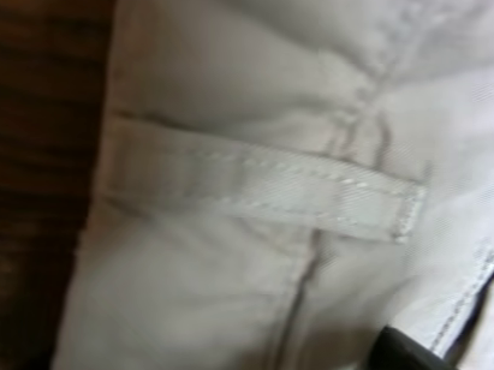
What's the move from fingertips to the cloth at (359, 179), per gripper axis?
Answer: right: 26 millimeters; up: 40 millimeters; forward: 7 millimeters
